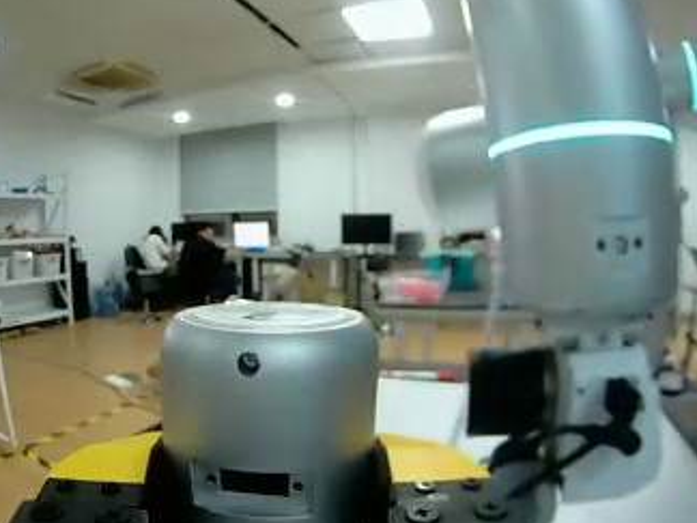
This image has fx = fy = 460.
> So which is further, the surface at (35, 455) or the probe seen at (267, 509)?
the surface at (35, 455)
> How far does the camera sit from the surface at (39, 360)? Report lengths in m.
2.974 metres
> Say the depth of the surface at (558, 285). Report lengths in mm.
181 millimetres
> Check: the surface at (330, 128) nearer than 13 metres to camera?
yes
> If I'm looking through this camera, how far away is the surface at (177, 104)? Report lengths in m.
4.591 metres
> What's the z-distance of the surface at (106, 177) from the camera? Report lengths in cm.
496.8 centimetres
